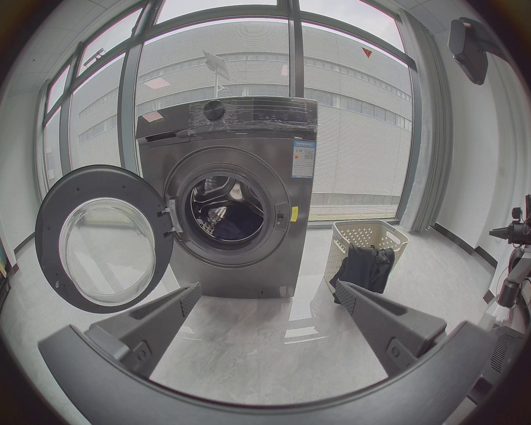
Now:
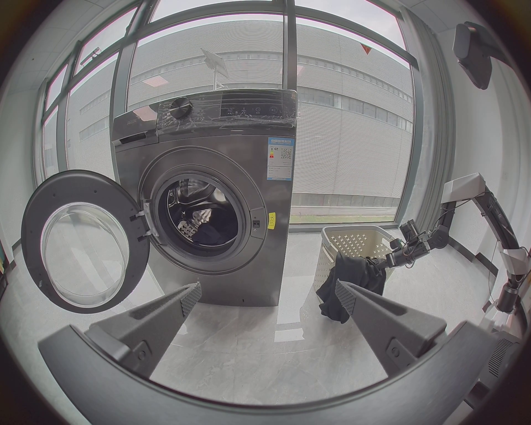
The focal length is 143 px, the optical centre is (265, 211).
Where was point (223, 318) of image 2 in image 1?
[242, 310]
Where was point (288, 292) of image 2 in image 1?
[301, 284]
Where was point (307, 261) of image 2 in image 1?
[316, 256]
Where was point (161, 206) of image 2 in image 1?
[187, 202]
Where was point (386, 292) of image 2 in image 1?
[390, 282]
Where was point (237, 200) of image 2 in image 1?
[264, 195]
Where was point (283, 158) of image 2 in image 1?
[306, 159]
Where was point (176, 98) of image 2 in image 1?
[207, 100]
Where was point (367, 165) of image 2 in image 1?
[369, 164]
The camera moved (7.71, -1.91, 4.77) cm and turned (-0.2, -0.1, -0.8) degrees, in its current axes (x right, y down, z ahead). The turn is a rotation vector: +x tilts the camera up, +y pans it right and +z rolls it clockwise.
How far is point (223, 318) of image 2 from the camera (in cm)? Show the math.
Match in image 1: (242, 310)
Lens distortion: too large to triangulate
Depth ≈ 55.1 cm
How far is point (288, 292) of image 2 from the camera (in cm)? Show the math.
Match in image 1: (301, 284)
Lens distortion: too large to triangulate
Depth ≈ 70.3 cm
